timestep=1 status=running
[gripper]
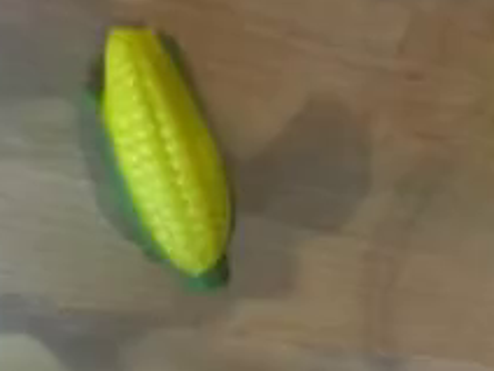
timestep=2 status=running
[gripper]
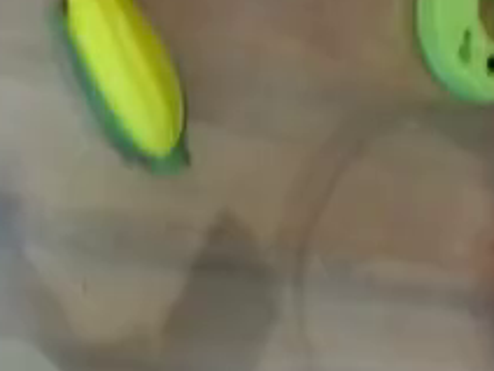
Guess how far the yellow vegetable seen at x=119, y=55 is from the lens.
35.3 cm.
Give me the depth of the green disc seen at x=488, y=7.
47.4 cm.
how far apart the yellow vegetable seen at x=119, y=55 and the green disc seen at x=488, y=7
22.2 cm.
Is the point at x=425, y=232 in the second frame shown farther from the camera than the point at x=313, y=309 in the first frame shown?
Yes.
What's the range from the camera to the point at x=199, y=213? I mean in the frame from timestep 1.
27.9 cm.
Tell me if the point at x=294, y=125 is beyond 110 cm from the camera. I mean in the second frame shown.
No.
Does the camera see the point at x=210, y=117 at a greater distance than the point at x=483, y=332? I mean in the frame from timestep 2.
No.
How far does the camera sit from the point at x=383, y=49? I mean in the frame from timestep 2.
45.0 cm.
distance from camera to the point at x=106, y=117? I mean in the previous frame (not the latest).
28.2 cm.
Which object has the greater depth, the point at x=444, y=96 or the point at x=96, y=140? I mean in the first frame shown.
The point at x=444, y=96.
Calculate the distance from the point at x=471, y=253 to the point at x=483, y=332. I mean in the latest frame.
4.5 cm.
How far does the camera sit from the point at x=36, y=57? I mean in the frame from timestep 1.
27.7 cm.
